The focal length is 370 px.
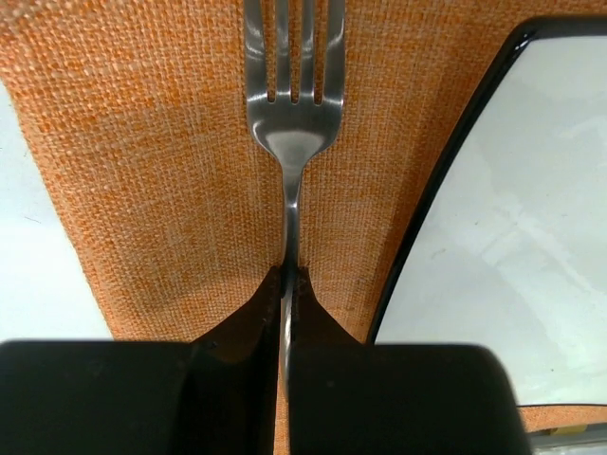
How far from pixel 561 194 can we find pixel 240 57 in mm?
116

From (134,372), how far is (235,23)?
86 millimetres

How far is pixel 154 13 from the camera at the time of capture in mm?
86

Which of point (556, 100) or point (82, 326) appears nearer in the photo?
point (556, 100)

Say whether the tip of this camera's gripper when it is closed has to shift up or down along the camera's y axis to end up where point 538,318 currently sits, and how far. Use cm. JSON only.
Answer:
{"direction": "down", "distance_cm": 2.5}

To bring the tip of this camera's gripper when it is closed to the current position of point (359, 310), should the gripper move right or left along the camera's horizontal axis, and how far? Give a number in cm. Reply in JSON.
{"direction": "right", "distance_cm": 3.2}

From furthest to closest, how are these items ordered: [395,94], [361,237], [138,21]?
[361,237]
[395,94]
[138,21]

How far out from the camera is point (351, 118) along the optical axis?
0.361 feet

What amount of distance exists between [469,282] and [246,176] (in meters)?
0.10

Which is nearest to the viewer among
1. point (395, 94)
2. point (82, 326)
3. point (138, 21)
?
point (138, 21)

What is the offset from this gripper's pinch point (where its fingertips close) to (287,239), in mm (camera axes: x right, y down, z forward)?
(0, -14, -16)

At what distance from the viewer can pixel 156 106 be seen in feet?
0.33

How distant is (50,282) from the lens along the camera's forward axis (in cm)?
14.2

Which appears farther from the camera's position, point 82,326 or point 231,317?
point 82,326

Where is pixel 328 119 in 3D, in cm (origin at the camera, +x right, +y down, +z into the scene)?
(0.7, -3.2, 10.6)

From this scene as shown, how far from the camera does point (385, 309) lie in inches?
6.47

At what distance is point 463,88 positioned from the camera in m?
0.11

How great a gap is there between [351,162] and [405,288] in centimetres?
6.4

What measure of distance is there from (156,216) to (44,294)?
6.8cm

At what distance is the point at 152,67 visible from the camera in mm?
94

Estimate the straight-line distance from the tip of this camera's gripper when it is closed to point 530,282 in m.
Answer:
0.10

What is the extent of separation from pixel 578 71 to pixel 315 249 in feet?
0.32

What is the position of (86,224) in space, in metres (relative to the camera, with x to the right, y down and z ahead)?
(-0.069, -0.002, 0.117)

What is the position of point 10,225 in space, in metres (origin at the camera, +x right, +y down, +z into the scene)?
(-0.097, -0.002, 0.123)

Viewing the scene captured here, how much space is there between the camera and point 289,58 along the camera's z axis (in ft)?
0.31

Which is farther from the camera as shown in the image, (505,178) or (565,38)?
(505,178)

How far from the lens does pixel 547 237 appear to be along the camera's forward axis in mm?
142
